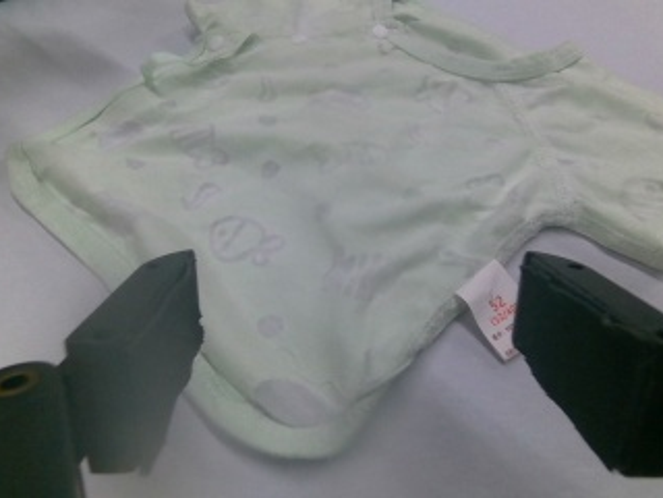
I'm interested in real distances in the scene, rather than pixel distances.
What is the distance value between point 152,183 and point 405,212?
108mm

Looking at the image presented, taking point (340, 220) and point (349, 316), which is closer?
point (349, 316)

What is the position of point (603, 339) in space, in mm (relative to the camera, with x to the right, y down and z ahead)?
(43, 14, 73)

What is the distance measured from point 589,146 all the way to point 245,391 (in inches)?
6.71

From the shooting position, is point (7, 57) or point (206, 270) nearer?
point (206, 270)

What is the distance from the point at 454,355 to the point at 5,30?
0.35 meters

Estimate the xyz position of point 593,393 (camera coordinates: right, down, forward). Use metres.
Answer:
(0.043, 0.024, 0.075)

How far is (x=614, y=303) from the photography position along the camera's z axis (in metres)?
0.07

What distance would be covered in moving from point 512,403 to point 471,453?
0.064ft

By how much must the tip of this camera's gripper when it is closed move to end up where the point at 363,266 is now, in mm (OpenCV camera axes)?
(6, 0, 46)

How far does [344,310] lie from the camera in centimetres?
15.0

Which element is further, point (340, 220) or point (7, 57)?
point (7, 57)

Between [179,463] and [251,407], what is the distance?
0.081ft

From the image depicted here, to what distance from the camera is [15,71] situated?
259 mm

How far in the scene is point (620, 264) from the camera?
0.16 m

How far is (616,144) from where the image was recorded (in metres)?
0.19

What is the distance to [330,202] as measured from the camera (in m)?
0.18

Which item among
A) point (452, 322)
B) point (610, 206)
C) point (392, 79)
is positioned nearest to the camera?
point (452, 322)

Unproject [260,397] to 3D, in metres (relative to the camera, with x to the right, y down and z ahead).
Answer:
(-0.022, 0.045, 0.135)

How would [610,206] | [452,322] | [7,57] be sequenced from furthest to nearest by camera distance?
[7,57], [610,206], [452,322]

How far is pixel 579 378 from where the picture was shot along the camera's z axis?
7.8 cm

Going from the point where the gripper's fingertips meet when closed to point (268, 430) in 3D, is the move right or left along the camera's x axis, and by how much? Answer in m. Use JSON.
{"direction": "left", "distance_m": 0.023}

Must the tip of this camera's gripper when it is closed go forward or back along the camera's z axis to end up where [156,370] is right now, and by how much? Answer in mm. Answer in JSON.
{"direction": "back", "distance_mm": 40}

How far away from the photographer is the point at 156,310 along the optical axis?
7.3cm

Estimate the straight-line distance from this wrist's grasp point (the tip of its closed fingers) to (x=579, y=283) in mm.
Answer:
50

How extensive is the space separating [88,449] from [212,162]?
15.0 centimetres

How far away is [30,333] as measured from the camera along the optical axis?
0.15m
